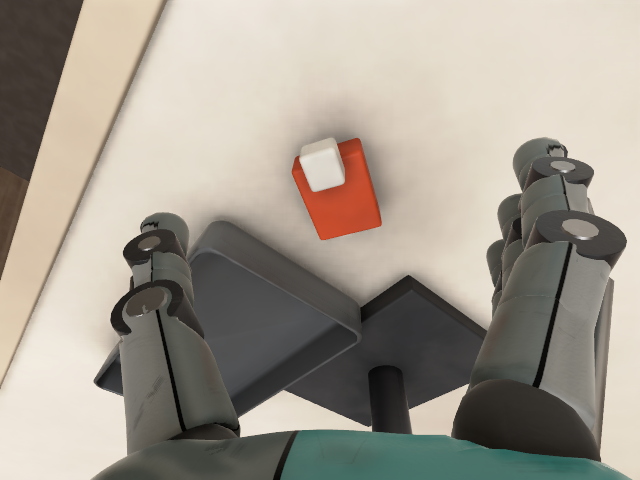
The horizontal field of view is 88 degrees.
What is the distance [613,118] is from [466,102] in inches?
2.71

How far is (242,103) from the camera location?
0.515 feet

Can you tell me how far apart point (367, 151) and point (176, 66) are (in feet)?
0.315

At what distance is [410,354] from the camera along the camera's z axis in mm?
251

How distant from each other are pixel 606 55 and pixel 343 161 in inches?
4.59

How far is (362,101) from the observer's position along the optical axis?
15.4cm

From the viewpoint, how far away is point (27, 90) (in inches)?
42.84

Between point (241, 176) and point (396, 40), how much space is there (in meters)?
0.099

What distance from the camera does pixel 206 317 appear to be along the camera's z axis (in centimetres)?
25.3

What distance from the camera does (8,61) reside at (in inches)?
40.79

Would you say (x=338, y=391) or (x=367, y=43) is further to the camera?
(x=338, y=391)

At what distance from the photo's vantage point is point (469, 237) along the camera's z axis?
0.654 ft

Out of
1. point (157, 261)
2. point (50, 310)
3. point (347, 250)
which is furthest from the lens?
point (50, 310)

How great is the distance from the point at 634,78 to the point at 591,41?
1.11 inches

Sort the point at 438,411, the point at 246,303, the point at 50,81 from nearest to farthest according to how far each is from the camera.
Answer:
the point at 246,303 < the point at 438,411 < the point at 50,81

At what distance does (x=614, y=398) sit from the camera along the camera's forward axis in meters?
0.305

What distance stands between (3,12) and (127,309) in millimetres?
1399

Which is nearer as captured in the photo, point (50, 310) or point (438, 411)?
point (50, 310)

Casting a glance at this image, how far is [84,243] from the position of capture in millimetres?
216

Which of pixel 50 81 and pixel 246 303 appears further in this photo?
pixel 50 81

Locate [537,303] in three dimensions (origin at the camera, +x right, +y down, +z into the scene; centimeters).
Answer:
(3.4, 1.0, 5.1)

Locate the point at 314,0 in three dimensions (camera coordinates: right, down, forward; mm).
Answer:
(-2, -95, 131)

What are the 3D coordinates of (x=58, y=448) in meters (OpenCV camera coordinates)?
(-0.351, 0.280, 0.446)
